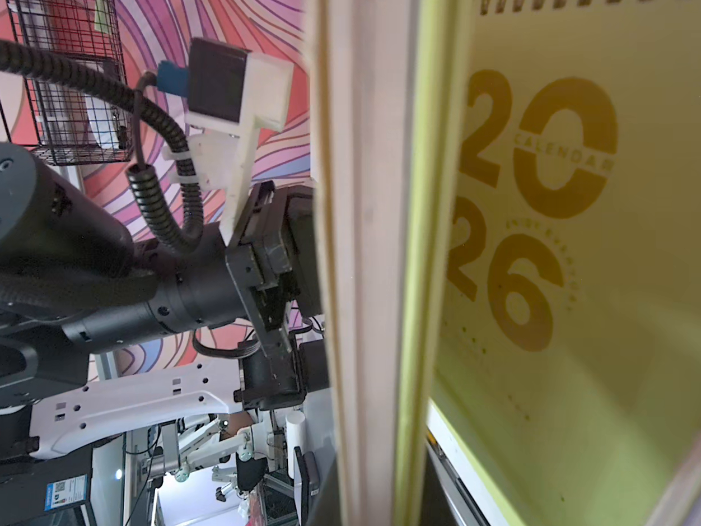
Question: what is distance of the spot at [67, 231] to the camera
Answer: 178 millimetres

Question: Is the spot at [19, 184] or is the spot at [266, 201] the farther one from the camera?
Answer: the spot at [266, 201]

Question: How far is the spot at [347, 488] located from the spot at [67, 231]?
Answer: 176 millimetres

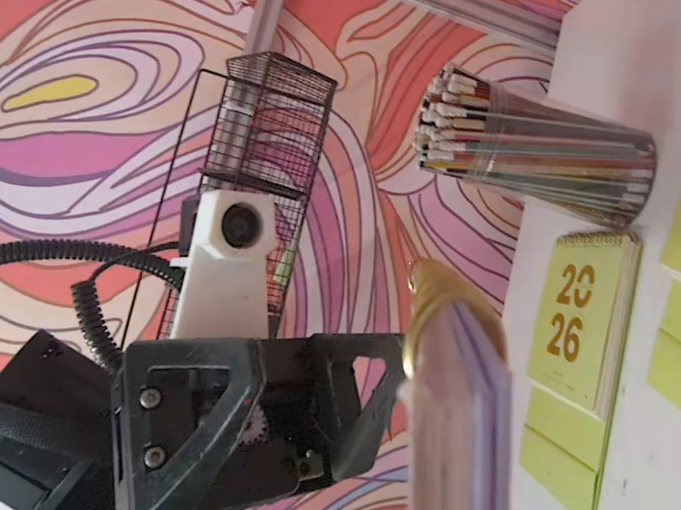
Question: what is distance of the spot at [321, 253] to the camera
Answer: 818 millimetres

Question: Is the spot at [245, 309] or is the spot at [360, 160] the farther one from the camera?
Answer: the spot at [360, 160]

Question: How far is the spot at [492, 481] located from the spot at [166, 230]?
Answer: 761 millimetres

